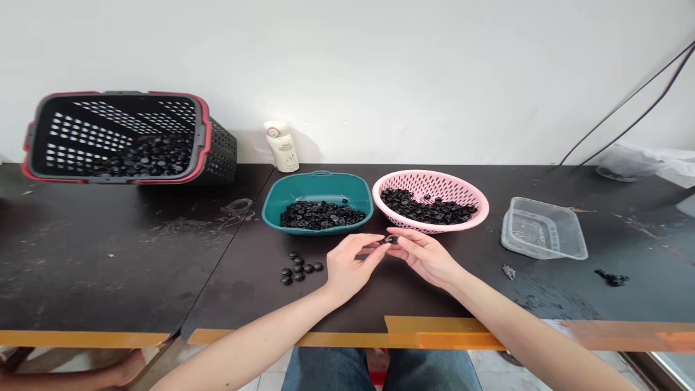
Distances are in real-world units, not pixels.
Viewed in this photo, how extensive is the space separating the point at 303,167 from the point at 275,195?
10.53 inches

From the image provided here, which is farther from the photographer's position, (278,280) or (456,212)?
(456,212)

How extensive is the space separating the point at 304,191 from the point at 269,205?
0.392 feet

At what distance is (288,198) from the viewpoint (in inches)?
18.81

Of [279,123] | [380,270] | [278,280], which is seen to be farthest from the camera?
[279,123]

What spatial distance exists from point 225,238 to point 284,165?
0.316 m

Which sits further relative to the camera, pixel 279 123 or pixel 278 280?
pixel 279 123

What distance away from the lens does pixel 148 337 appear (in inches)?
10.63

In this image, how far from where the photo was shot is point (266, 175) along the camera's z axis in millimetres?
627

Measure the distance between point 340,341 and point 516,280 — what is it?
13.21 inches

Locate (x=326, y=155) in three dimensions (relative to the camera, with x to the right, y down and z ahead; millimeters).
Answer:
(-74, -182, 701)

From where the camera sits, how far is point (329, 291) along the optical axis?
0.278 metres

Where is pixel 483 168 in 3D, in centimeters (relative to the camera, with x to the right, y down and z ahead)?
(48.2, -12.4, 72.4)

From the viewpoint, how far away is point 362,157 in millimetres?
684

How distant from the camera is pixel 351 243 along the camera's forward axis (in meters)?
0.270

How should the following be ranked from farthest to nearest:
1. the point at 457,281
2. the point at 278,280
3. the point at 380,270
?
the point at 380,270
the point at 278,280
the point at 457,281

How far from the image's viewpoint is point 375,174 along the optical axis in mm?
679

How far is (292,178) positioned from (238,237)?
0.689 ft

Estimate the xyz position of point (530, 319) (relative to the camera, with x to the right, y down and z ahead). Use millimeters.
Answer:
(236, 212, 246)

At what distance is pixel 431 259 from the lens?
283mm

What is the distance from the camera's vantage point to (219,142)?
49.4 centimetres

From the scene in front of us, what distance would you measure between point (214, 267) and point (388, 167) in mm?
582

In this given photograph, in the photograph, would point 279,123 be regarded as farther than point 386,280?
Yes
